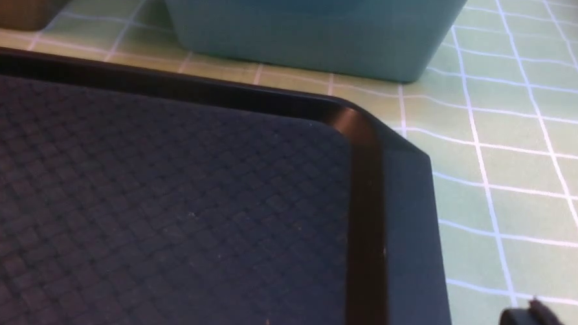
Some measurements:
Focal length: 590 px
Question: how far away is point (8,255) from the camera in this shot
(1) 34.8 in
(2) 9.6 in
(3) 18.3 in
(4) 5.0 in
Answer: 2

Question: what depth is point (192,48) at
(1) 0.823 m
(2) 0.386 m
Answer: 2

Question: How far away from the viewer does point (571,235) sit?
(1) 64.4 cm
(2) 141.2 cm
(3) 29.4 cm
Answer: 3

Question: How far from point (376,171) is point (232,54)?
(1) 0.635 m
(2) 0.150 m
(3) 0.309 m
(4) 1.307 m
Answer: 2

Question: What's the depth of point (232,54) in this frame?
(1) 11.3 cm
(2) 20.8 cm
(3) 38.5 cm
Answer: 3

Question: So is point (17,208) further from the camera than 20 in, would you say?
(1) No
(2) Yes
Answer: 1

